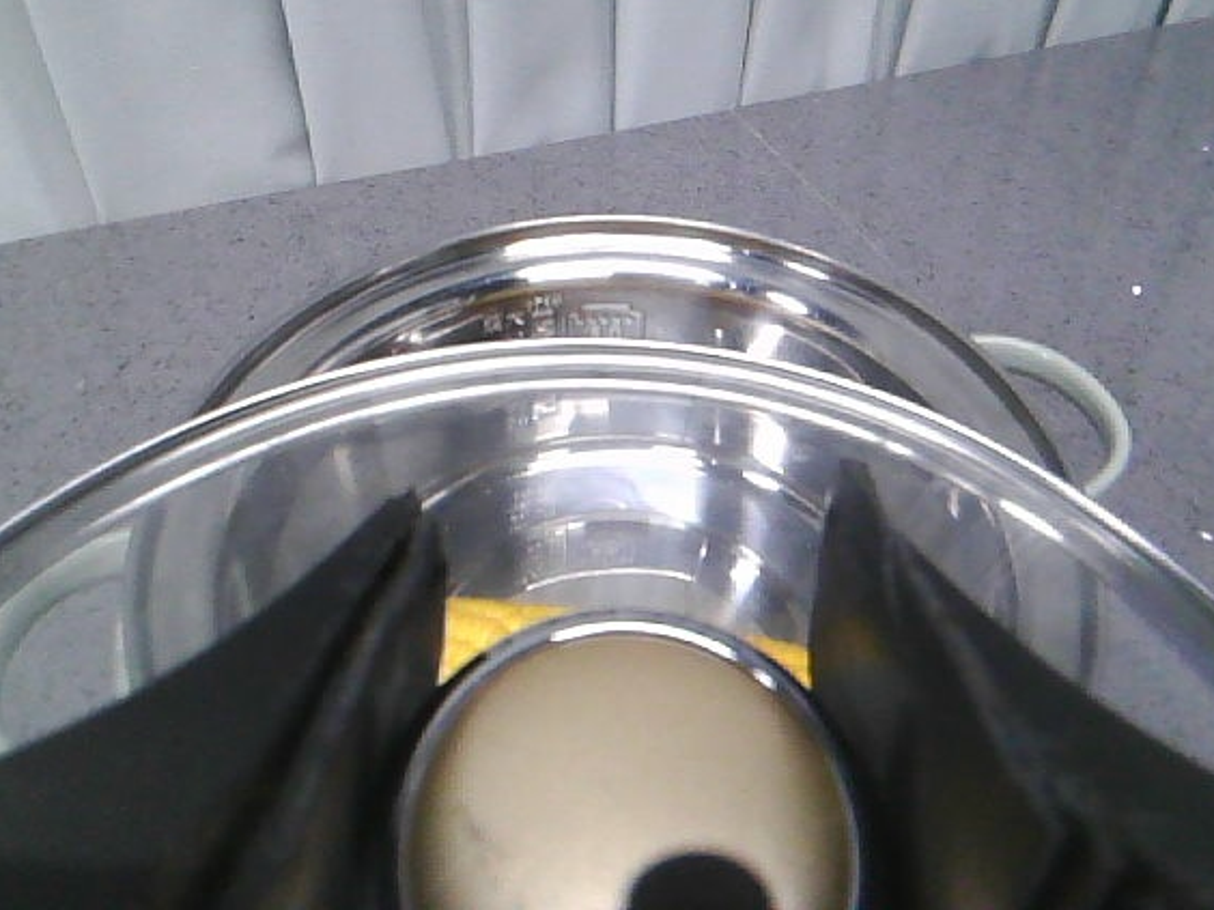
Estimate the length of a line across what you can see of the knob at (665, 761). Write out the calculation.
Physical size: about 4.0 cm
Edges: (410, 761), (844, 761)
Size in the image = 844 - 410 = 434 px
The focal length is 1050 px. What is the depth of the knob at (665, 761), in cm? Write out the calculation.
Depth = focal length * physical size / size in the image = 1050 * 4.0 / 434 = 9.7 cm
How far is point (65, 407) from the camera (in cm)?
47.2
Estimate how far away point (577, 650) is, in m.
0.10
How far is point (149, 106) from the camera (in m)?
0.55
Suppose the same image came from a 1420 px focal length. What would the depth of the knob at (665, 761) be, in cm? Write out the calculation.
Depth = focal length * physical size / size in the image = 1420 * 4.0 / 434 = 13.1 cm
